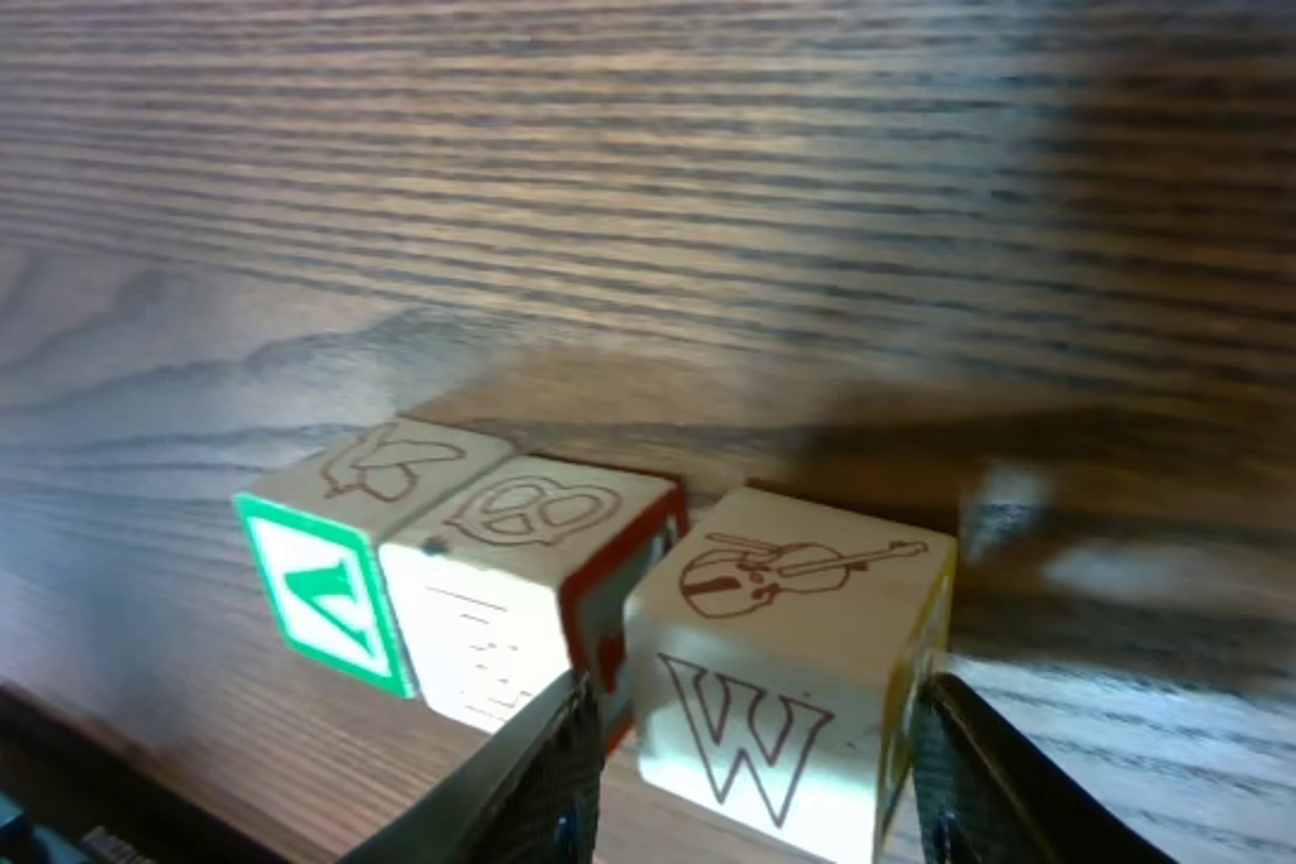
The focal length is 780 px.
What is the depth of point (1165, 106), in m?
0.07
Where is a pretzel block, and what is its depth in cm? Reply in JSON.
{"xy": [517, 565], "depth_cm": 9.5}
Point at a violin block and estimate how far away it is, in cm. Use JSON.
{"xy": [790, 608], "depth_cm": 8.6}
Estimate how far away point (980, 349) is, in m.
0.09
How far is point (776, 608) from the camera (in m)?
0.09
